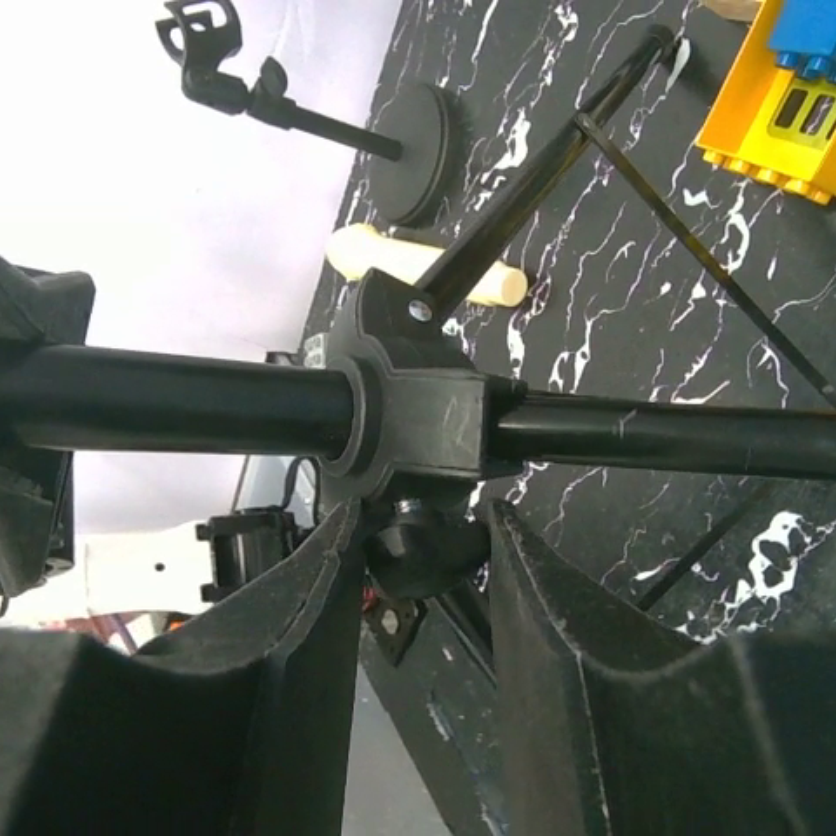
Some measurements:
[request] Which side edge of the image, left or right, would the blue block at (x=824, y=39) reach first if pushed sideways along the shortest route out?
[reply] Right
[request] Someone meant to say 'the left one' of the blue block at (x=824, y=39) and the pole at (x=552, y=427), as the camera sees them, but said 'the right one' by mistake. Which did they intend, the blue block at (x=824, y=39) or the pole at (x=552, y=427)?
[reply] The pole
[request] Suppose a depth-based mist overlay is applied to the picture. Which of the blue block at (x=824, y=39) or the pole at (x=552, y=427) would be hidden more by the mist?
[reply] The blue block
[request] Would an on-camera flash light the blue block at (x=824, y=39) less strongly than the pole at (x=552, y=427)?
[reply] Yes
